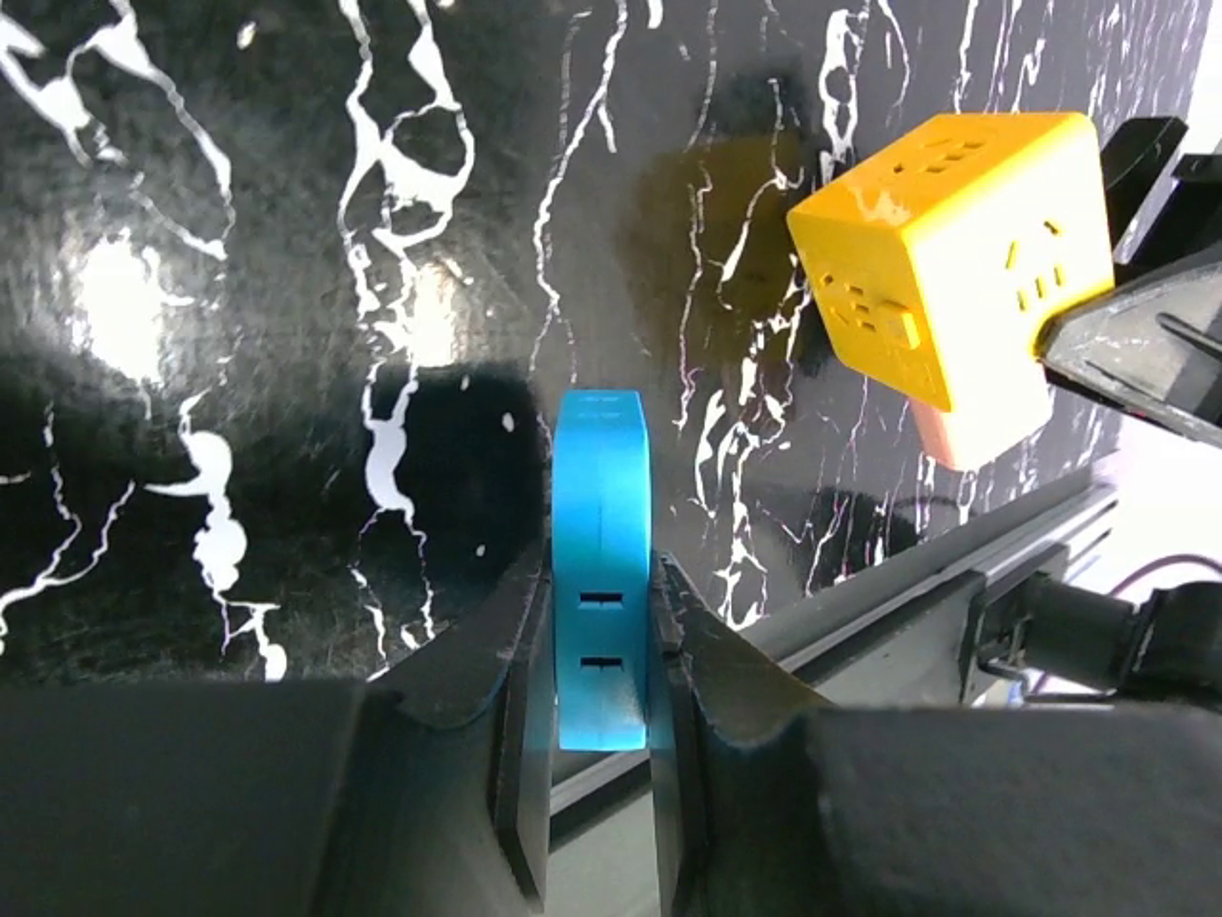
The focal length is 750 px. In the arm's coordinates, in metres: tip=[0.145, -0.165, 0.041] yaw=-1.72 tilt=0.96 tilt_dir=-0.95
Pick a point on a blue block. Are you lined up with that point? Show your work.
Blue block: pixel (600, 449)
Going straight down, the gripper lands at: (497, 520)
Gap right in the image ≈ -0.015 m, after correcting for the viewing angle (in raw pixels, the point is right of the landing spot)
Gap up in the image ≈ 0.027 m
Image right, in the arm's axes = (cos(yaw), sin(yaw)) = (cos(-1.72), sin(-1.72)) = (-0.149, -0.989)
Image up, in the arm's axes = (-sin(yaw), cos(yaw)) = (0.989, -0.149)
Move = gap right · image right + gap up · image up = -0.015 · (-0.149, -0.989) + 0.027 · (0.989, -0.149) = (0.029, 0.011) m
Target = tip + move = (0.145, -0.165) + (0.029, 0.011) = (0.174, -0.154) m
Distance to move = √(0.029² + 0.011²) = 0.031 m
Lined up (within 0.02 m)? 0.031 ≥ 0.02, so no
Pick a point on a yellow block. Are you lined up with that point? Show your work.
Yellow block: pixel (965, 234)
Going straight down, the gripper lands at: (497, 520)
Gap right in the image ≈ 0.098 m
Gap up in the image ≈ 0.066 m
Image right, in the arm's axes = (cos(yaw), sin(yaw)) = (cos(-1.72), sin(-1.72)) = (-0.149, -0.989)
Image up, in the arm's axes = (-sin(yaw), cos(yaw)) = (0.989, -0.149)
Move = gap right · image right + gap up · image up = 0.098 · (-0.149, -0.989) + 0.066 · (0.989, -0.149) = (0.051, -0.107) m
Target = tip + move = (0.145, -0.165) + (0.051, -0.107) = (0.196, -0.272) m
Distance to move = √(0.051² + (-0.107)²) = 0.119 m
Lined up (within 0.02 m)? 0.119 ≥ 0.02, so no
